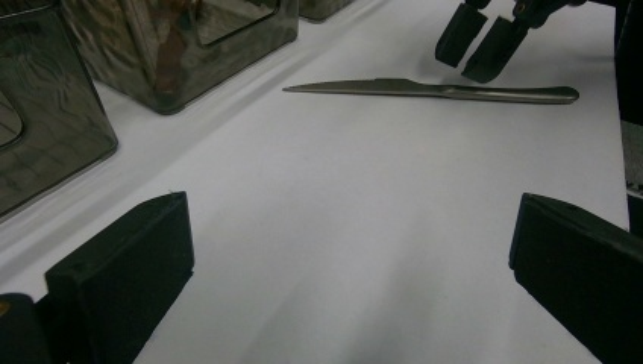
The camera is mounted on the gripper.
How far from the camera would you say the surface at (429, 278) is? 6.0 in
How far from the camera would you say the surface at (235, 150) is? 7.7 in
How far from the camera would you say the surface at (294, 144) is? 8.0 in
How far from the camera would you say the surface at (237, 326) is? 5.1 in
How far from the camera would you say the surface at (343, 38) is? 12.0 in
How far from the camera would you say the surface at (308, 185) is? 7.2 in
